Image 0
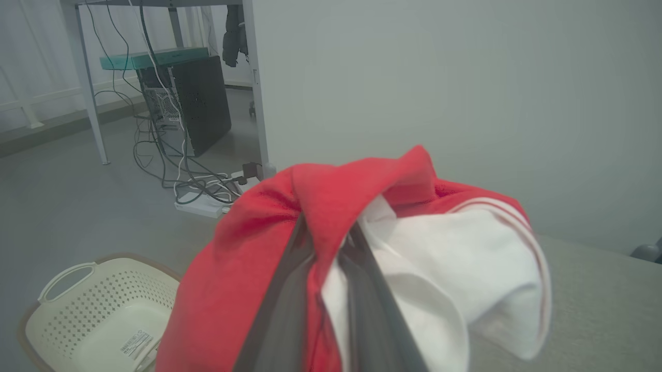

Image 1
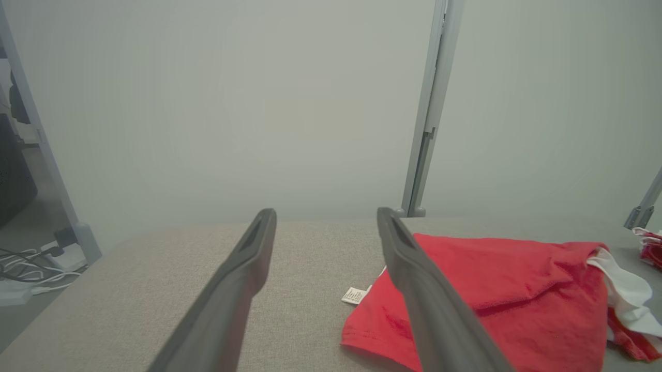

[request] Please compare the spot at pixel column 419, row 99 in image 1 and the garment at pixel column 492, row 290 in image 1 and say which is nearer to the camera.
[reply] The garment at pixel column 492, row 290 in image 1 is nearer the lens.
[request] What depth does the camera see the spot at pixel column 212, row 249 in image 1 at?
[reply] 16.2 inches.
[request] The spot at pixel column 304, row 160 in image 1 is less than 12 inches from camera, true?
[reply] no
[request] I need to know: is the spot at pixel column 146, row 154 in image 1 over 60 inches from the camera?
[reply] no
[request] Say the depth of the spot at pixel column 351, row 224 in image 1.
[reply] Somewhere near 19.7 inches.
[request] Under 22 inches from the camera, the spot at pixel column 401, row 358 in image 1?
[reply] yes
